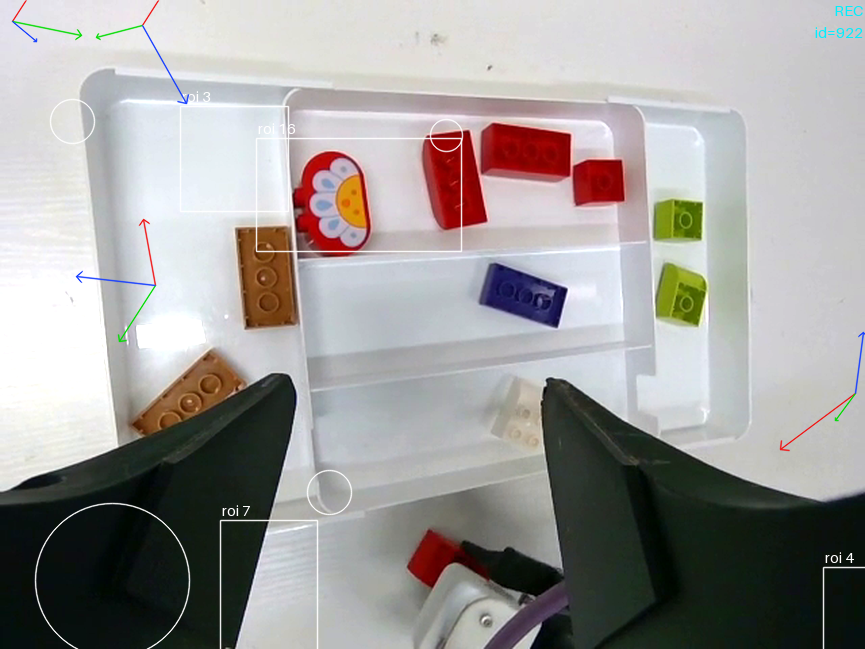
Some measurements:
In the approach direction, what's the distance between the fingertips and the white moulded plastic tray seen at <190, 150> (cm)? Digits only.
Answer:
21.1
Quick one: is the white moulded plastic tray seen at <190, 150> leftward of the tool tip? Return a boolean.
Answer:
true
